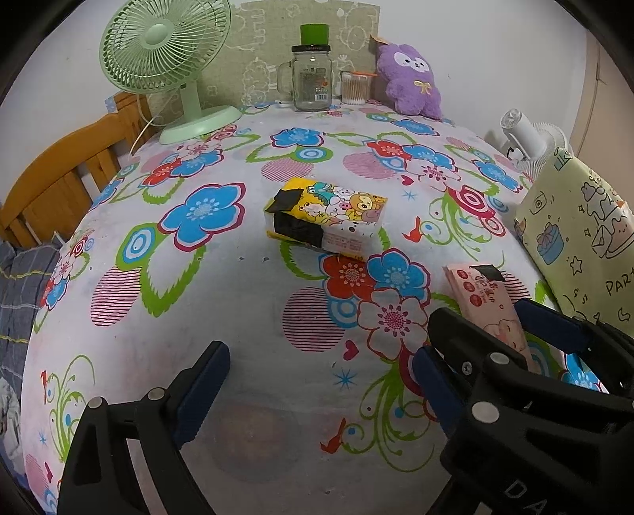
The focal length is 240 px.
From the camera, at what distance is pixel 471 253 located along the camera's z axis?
0.520 feet

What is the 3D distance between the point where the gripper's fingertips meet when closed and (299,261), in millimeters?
51

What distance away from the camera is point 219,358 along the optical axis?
9.9 cm

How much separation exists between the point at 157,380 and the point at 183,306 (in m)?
0.05

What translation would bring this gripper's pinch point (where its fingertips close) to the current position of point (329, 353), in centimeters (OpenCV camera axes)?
(0.5, 0.3, -1.4)

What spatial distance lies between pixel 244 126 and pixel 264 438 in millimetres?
418

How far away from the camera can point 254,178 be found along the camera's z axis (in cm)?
21.9

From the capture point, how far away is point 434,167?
242 millimetres

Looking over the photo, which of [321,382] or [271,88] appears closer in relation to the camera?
[321,382]

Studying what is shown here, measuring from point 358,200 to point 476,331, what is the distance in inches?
4.38

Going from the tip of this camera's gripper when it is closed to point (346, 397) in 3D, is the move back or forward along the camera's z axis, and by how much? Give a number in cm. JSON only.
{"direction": "back", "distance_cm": 2.8}

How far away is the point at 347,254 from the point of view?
14.8 centimetres

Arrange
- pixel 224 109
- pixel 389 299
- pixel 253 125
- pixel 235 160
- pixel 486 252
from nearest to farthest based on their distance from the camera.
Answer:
pixel 389 299
pixel 486 252
pixel 235 160
pixel 253 125
pixel 224 109

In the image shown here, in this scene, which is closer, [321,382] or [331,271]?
[321,382]

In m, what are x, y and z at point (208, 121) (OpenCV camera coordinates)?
(-0.196, -0.275, 0.332)

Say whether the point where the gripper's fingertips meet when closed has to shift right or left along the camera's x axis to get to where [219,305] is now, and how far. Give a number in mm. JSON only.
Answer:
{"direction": "left", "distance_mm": 58}

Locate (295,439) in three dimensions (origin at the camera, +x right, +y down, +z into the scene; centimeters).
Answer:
(-1.1, 7.2, 9.1)

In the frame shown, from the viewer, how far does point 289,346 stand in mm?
119

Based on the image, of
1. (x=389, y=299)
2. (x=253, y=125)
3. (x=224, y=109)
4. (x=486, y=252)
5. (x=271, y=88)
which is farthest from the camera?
(x=271, y=88)

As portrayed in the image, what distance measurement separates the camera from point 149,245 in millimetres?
165

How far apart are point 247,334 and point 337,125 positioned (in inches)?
13.22

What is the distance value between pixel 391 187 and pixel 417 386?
0.561ft

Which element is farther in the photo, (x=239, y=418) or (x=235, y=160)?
(x=235, y=160)

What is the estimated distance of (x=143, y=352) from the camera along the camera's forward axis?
0.11m

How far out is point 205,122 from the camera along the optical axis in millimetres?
330

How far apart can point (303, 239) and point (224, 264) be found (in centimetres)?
5.4

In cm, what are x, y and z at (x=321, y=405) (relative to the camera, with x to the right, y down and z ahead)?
(0.1, 5.9, 10.1)
